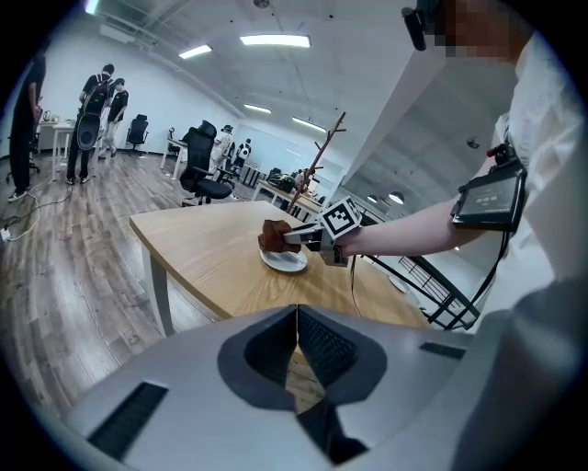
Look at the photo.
Q: Please give distance of the surface at <174, 161> from the surface at <392, 151>. In m, please. Leave out the unit.
A: 6.72
Q: What's the spatial distance between the surface at <211, 295> and the surface at <387, 183>? In m, please. Leave out the unit.
A: 6.20
Q: How far away from the viewer does the surface at <386, 202> sit? In m, please. Leave out the unit.
A: 4.96
Q: What's the camera's distance to the surface at <387, 183>? In m, please. Leave out the unit.
A: 4.64
Q: How much distance separates the camera from the surface at <392, 151>? In m, please. Leave out the unit.
A: 3.17
